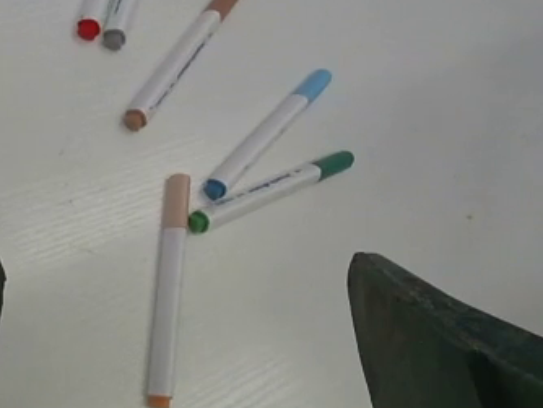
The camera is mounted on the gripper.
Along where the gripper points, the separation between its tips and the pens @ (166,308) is 8.2 centimetres.
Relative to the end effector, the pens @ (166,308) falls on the left.
